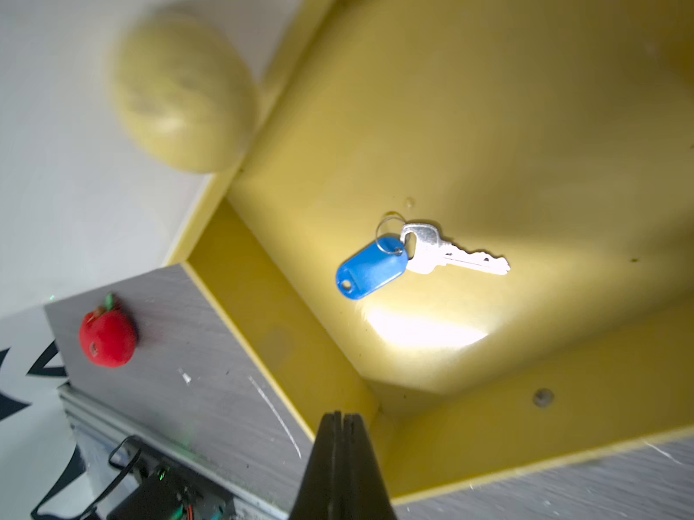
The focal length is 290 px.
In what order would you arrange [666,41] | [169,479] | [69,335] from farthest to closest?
[69,335]
[169,479]
[666,41]

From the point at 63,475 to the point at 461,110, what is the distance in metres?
0.780

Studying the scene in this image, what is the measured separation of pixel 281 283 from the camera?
18.5 cm

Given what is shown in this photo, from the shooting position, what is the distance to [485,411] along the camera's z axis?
0.471ft

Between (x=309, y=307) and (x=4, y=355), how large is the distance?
1.822 ft

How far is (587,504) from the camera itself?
150 mm

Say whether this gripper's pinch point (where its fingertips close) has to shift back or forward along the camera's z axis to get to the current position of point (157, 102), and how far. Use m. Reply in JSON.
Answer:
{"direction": "back", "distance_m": 0.043}

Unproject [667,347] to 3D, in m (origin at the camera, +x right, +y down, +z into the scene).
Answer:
(0.117, 0.030, 0.105)

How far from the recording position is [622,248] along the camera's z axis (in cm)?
11.5

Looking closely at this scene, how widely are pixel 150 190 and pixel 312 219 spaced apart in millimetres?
95

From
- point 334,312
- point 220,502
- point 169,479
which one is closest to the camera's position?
point 334,312

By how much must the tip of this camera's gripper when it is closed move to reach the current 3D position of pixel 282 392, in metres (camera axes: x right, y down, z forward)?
(-0.034, 0.010, 0.049)

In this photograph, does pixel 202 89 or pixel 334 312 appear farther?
pixel 334 312

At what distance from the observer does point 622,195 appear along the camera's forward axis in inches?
4.37

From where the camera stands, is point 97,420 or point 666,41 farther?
point 97,420

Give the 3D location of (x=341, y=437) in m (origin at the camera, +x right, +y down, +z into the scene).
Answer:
(-0.001, 0.046, 0.081)

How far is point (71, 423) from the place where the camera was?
503mm

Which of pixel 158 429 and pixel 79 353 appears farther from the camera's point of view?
pixel 79 353

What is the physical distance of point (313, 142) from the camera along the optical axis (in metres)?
0.157

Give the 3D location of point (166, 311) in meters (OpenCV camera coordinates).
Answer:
(-0.172, 0.046, 0.280)

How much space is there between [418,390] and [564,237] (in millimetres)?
110

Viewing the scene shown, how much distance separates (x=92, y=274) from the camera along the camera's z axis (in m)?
0.097

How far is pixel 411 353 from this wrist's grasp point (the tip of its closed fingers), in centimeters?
8.4

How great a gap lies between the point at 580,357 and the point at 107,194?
0.596 ft

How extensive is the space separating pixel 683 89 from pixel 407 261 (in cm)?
11.3

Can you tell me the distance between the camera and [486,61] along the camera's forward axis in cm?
11.7

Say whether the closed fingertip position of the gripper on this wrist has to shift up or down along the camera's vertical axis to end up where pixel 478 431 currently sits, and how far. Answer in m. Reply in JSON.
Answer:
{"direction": "down", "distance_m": 0.025}
